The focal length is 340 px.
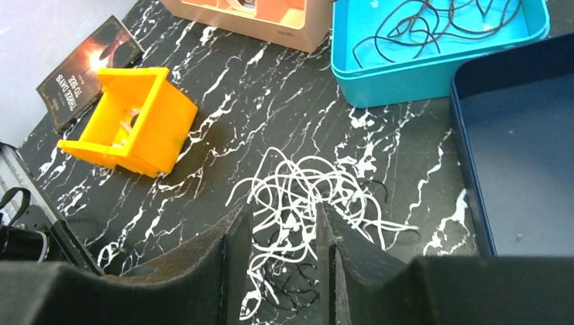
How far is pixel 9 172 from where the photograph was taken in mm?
630

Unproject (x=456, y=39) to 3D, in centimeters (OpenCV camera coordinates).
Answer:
(17.8, -12.9, 34.6)

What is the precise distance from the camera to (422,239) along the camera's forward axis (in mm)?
284

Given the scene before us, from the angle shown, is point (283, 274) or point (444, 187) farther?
point (283, 274)

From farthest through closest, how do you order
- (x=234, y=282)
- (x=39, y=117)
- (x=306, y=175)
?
(x=39, y=117), (x=306, y=175), (x=234, y=282)

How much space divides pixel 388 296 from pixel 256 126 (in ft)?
1.260

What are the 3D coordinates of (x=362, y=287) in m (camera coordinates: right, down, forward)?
(0.012, 0.020, 0.054)

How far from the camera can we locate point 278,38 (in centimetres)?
44.5

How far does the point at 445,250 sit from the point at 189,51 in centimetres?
46.6

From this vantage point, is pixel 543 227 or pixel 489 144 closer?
pixel 543 227

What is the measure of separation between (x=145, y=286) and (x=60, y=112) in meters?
0.695

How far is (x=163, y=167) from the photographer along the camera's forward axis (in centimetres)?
43.3

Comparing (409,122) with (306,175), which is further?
(306,175)

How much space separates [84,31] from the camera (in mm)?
680

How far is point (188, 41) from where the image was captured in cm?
55.5

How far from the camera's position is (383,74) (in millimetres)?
310

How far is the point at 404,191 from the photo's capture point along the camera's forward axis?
0.308 m

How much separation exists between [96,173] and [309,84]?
1.147 feet

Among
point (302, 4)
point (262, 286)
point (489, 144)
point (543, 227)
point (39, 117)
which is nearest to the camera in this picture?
point (543, 227)

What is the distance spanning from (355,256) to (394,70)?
259 mm

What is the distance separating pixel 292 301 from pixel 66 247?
1.182ft

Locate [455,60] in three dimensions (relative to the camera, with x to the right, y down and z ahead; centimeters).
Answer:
(14.6, -8.7, 28.4)

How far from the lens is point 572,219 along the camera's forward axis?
24.3cm
